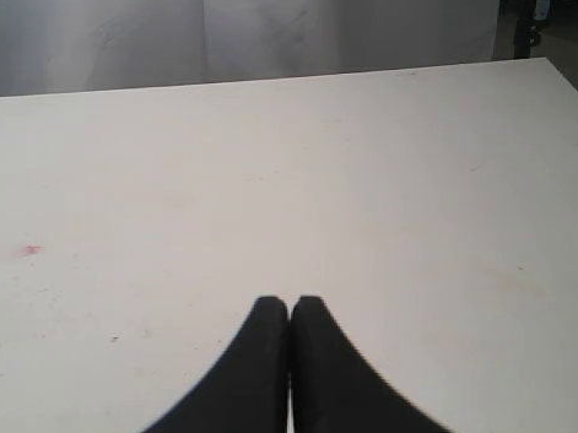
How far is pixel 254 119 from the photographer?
0.603 meters

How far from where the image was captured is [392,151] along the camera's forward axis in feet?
1.752

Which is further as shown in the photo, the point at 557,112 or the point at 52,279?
the point at 557,112

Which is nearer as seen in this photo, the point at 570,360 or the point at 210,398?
the point at 210,398

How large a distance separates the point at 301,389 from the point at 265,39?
73.6cm

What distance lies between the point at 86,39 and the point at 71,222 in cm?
39.1

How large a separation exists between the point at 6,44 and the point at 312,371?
0.817 meters

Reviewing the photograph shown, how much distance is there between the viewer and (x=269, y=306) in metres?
0.112

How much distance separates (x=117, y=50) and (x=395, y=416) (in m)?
0.786

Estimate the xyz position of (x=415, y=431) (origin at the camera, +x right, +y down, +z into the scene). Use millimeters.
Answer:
(14, 25, 70)

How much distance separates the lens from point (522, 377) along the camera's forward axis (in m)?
0.330

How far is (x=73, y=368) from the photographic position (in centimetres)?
35.2

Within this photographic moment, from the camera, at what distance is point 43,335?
0.375m

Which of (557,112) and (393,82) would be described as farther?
(393,82)

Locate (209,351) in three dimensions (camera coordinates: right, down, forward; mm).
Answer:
(-47, 79, 356)

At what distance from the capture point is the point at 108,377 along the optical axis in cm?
34.5

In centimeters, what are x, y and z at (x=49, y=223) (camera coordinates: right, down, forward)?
(-18.8, 0.6, 47.4)

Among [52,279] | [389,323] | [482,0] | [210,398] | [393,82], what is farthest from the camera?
[482,0]

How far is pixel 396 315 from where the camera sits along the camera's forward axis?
372mm

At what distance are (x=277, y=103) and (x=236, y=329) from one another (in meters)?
0.320

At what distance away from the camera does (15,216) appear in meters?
0.485

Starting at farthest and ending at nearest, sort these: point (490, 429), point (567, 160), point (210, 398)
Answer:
1. point (567, 160)
2. point (490, 429)
3. point (210, 398)
